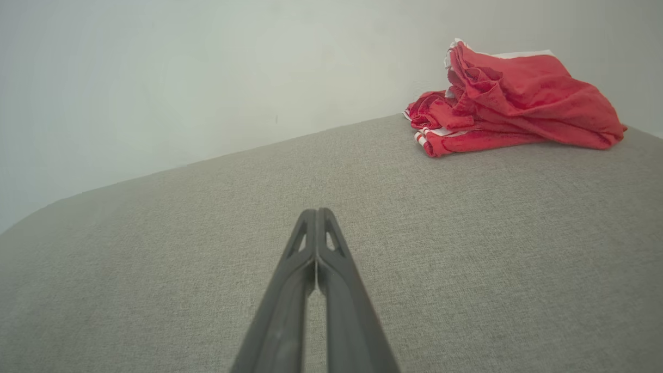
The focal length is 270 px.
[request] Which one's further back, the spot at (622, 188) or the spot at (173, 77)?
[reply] the spot at (173, 77)
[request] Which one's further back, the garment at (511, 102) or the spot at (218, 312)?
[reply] the garment at (511, 102)
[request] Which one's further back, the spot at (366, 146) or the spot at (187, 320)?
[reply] the spot at (366, 146)
